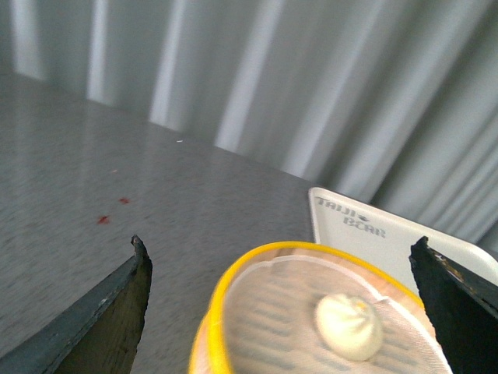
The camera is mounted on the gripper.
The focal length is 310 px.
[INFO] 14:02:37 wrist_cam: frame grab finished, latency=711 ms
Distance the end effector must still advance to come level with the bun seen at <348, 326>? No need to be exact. 3 in
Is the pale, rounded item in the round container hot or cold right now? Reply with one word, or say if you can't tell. Unknown
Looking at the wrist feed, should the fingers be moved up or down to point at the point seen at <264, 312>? down
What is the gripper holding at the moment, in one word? Nothing
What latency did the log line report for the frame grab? The log line reported a latency of 711 ms.
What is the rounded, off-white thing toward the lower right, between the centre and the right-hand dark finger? A bun, possibly a toy
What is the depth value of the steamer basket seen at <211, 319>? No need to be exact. 8 in
